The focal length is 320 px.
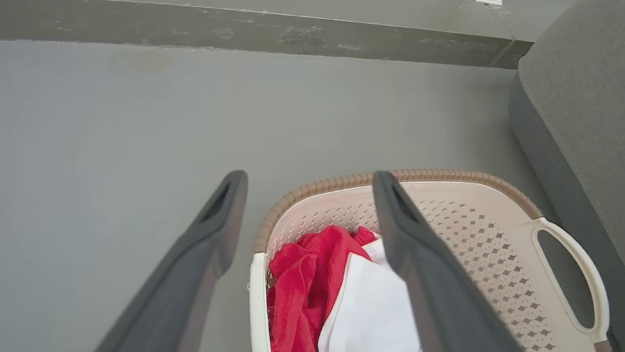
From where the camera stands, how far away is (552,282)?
12.13 inches

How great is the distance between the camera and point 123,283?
0.331 m

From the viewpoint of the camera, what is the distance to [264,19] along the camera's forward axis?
0.489m

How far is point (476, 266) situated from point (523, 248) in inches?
2.23

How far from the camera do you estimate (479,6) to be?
653 millimetres

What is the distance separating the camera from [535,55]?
1.531 feet

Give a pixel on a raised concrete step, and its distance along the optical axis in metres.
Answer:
(209, 26), 0.483 metres

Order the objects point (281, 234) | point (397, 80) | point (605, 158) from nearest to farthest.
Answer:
point (281, 234) < point (605, 158) < point (397, 80)

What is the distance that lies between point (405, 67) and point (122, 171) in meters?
0.519

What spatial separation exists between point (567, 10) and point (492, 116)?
203 millimetres

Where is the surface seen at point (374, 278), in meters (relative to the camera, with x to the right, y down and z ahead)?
(0.060, 0.099, 0.313)

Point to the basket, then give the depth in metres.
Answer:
(485, 244), 0.355 metres

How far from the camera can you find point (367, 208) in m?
0.342

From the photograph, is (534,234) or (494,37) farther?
(494,37)

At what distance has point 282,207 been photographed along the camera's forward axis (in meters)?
0.260

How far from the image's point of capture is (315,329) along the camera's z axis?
0.956 feet

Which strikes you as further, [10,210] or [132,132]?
[132,132]

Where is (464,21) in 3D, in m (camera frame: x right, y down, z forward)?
(0.295, -0.301, 0.607)

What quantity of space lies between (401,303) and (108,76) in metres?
0.495
